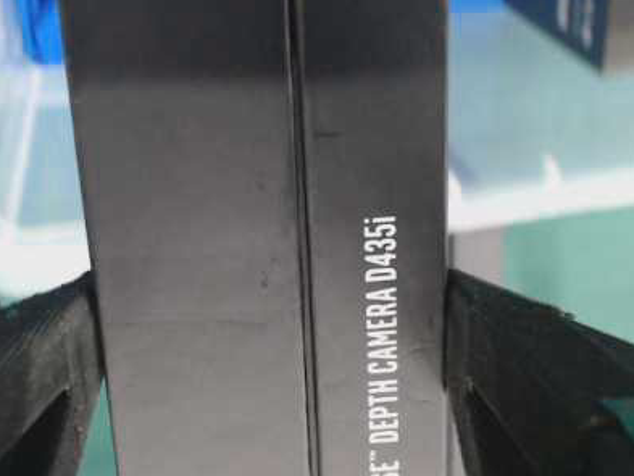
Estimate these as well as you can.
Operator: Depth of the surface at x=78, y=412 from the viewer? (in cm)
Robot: about 15.5 cm
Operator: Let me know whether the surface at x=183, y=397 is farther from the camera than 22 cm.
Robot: no
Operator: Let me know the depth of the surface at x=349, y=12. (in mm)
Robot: about 147 mm
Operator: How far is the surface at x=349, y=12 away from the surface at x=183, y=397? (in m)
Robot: about 0.065 m
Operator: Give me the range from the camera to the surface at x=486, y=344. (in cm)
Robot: about 14.2 cm
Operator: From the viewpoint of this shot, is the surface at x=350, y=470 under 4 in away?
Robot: no
